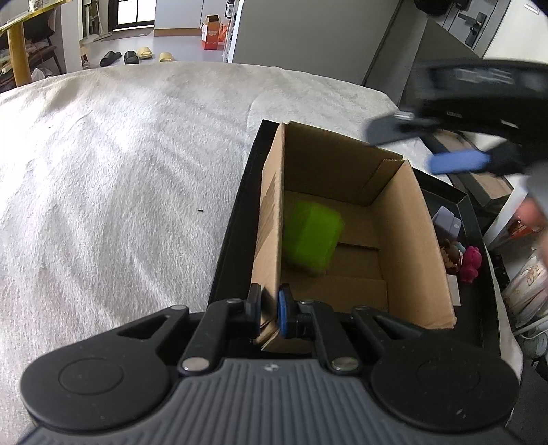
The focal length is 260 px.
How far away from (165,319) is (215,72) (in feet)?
1.99

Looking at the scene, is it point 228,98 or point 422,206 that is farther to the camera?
point 228,98

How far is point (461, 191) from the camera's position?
39.1cm

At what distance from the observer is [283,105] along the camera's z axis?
0.48m

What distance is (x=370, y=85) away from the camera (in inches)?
56.48

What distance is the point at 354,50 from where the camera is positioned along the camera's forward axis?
127.4 cm

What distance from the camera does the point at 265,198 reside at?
0.718 ft

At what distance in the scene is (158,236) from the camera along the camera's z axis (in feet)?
0.82

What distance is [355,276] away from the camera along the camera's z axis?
0.27 metres

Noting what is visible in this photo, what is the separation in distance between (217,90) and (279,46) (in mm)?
1152

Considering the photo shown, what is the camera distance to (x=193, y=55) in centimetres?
162.1

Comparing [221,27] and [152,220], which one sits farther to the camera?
[221,27]

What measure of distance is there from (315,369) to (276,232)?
0.362 ft

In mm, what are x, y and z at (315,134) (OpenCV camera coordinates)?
(46, -94, 246)

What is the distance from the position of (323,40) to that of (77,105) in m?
1.43

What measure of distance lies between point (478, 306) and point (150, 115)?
0.65 meters

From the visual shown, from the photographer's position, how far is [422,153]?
1.600 feet

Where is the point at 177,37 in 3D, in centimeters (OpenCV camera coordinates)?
(-94.2, -190.0, 189.5)

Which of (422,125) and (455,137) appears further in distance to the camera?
(455,137)

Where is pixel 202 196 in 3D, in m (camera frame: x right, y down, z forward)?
(-0.082, -0.035, 0.293)

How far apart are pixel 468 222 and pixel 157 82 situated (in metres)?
0.70

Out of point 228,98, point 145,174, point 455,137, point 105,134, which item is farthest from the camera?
point 455,137

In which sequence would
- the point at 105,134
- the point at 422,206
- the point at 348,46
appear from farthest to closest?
the point at 348,46 → the point at 105,134 → the point at 422,206
